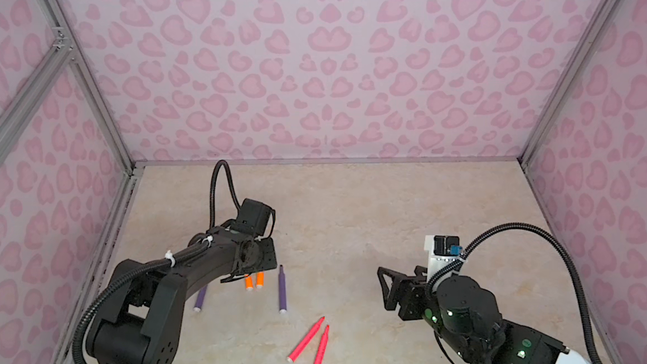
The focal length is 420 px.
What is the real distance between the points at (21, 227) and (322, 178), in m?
0.727
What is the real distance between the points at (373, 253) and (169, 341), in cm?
61.6
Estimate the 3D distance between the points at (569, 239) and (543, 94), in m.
0.387
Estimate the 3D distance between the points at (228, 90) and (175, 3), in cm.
23.9
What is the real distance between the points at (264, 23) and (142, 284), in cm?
66.7
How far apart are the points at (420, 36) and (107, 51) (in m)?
0.742
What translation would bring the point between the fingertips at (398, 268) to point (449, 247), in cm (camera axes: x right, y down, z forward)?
5.3, -5.3, -11.7
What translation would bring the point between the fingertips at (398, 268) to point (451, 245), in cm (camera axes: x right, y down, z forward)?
5.6, -5.6, -11.6
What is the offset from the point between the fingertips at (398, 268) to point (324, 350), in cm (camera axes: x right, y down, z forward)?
-12.8, 19.2, 11.8
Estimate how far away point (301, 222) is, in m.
1.095
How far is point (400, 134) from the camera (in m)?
1.202
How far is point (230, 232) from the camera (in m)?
0.722
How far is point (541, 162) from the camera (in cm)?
120.8
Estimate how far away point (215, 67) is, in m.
1.032
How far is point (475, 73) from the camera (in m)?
1.052
